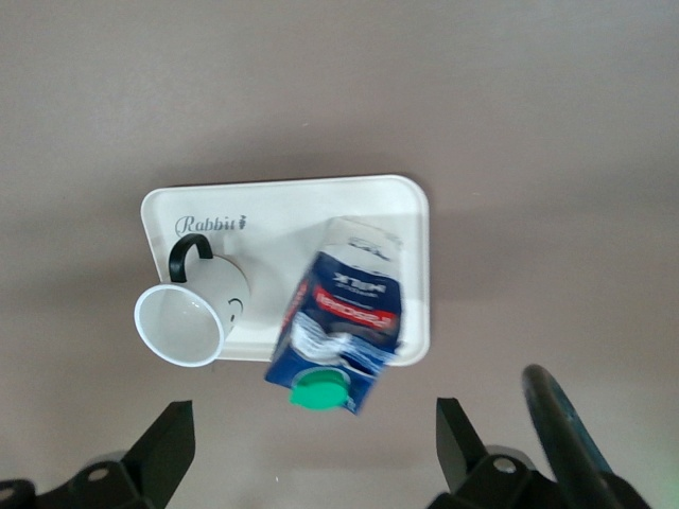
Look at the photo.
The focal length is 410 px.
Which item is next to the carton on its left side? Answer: The white mug with the black handle is to the left of the carton.
Could you estimate how far the point at column 201, row 195 is from the camera? Answer: 434 millimeters
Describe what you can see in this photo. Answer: A white rectangular tray sits on a plain greyish surface, holding a white mug with a black handle and a blue, white and red carton with a green cap. Black gripper parts show along the bottom edge of the view.
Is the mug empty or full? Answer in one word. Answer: Empty
